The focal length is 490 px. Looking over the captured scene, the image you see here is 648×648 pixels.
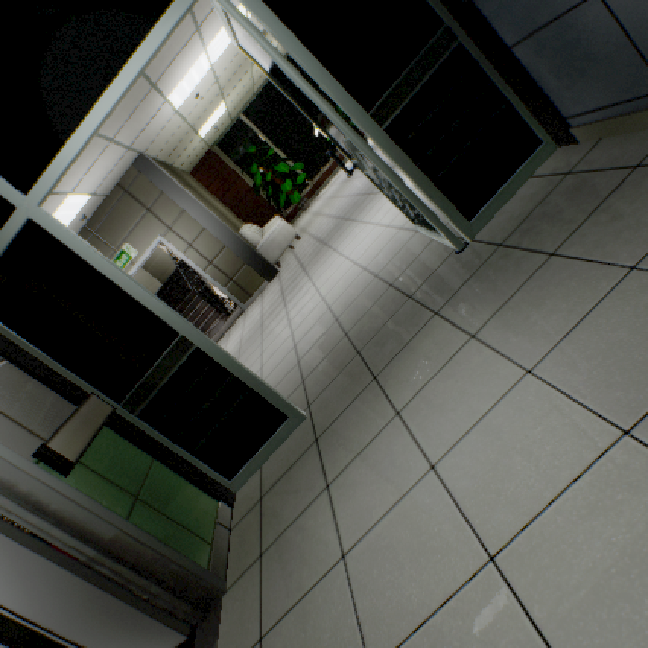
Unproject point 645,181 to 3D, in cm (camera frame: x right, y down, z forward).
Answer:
(131, -57, 202)

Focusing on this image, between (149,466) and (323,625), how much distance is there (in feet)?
5.27

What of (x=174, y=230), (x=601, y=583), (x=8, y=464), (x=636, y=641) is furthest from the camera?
(x=174, y=230)

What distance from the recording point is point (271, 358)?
205 inches

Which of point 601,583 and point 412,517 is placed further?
point 412,517

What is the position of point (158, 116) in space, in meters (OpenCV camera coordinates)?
(-2.79, -3.48, 8.46)

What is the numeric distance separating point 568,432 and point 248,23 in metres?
2.49

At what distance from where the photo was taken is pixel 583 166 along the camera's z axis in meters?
2.55

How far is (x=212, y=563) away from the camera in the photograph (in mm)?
2523

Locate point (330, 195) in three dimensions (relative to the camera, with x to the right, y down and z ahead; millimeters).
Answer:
(168, -3108, 12138)

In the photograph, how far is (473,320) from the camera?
2.34 meters

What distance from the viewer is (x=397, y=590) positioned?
4.97 feet

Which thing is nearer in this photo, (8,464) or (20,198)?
(8,464)

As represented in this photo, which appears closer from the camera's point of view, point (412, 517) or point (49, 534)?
point (412, 517)

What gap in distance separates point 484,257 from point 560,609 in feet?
6.45

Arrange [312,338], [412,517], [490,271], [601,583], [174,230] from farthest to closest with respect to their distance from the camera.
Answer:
[174,230] → [312,338] → [490,271] → [412,517] → [601,583]

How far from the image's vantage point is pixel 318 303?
5.20m

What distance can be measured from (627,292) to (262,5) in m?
2.27

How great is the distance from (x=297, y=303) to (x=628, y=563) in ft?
17.2

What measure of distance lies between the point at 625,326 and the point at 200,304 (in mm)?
11592

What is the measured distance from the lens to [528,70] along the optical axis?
2659mm

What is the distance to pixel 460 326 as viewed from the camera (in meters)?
2.41

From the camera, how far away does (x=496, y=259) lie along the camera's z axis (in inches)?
102
